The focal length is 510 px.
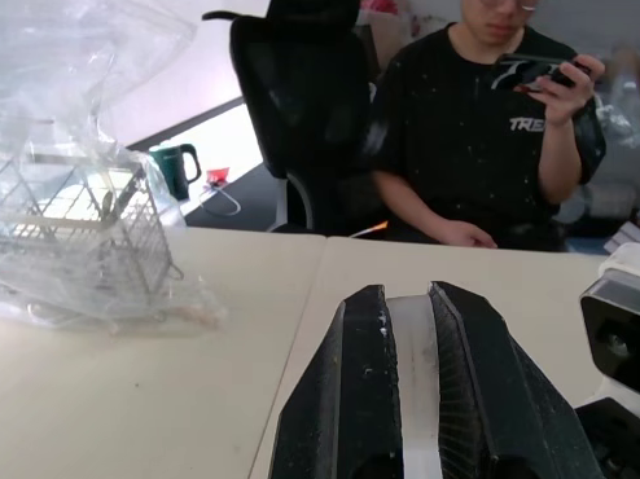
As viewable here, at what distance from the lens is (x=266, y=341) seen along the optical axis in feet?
1.587

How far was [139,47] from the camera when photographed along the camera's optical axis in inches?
15.36

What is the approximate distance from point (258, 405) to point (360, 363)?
36.2 centimetres

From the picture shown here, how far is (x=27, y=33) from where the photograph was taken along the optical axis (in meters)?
0.377

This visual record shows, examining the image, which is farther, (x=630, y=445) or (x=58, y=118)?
(x=58, y=118)

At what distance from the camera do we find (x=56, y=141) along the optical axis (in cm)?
38.3

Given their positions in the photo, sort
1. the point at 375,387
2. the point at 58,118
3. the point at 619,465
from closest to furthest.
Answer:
1. the point at 375,387
2. the point at 619,465
3. the point at 58,118

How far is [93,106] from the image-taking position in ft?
1.287

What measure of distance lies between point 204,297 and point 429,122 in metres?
0.722

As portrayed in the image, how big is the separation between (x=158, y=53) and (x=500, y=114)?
0.806 m

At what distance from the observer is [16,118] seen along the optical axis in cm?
38.2

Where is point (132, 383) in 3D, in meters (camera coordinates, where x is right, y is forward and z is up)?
(-0.156, 0.433, -0.121)

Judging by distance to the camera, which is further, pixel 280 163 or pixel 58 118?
pixel 280 163

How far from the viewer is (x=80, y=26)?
385 millimetres

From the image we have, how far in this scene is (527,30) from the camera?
1041 millimetres

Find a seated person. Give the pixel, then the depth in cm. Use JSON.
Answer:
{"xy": [486, 118], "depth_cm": 102.9}

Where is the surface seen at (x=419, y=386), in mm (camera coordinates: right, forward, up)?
(17, 86, -25)

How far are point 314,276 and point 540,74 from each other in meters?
0.606
